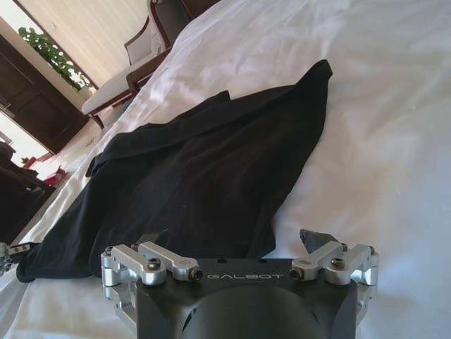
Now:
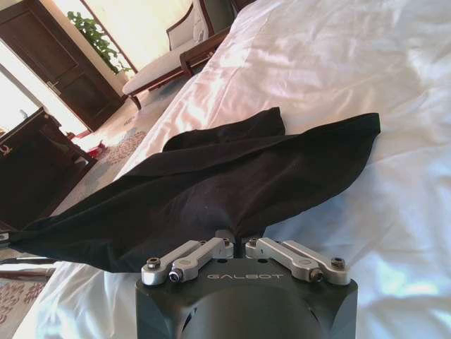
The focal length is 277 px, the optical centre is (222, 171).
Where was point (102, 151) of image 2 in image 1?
[61, 177]
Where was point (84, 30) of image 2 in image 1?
[40, 47]
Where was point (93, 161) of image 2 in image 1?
[50, 190]
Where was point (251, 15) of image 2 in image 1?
[193, 31]
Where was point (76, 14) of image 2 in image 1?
[29, 30]
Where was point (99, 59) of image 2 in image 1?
[57, 76]
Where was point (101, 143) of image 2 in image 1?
[59, 169]
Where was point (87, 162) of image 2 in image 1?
[43, 192]
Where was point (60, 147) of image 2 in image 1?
[14, 176]
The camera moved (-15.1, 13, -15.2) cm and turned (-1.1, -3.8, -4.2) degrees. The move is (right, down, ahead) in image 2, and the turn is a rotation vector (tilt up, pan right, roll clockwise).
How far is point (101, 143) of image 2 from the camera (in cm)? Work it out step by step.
In image 1: (59, 169)
Lens distortion: small
Corrected for the turn = (59, 169) rotated by (1.1, 3.8, 4.2) degrees = (83, 153)
Disparity in x = 83 − 101 = -18 px
Pixels from centre = 83 − 222 = -139 px
Depth = (focal length × move right − pixels from centre × move ahead) ÷ disparity = (277 × (-15.1) − (-139) × (-15.2)) ÷ (-18) = (-4182.7 − 2112.8) ÷ (-18) = -6295.5 ÷ (-18) = 349.8 cm
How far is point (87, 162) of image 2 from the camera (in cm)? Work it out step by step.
In image 1: (43, 192)
Lens distortion: small
Corrected for the turn = (43, 192) rotated by (1.1, 3.8, 4.2) degrees = (67, 174)
Disparity in x = 67 − 87 = -20 px
Pixels from centre = 67 − 222 = -155 px
Depth = (focal length × move right − pixels from centre × move ahead) ÷ disparity = (277 × (-15.1) − (-155) × (-15.2)) ÷ (-20) = (-4182.7 − 2356) ÷ (-20) = -6538.7 ÷ (-20) = 326.9 cm
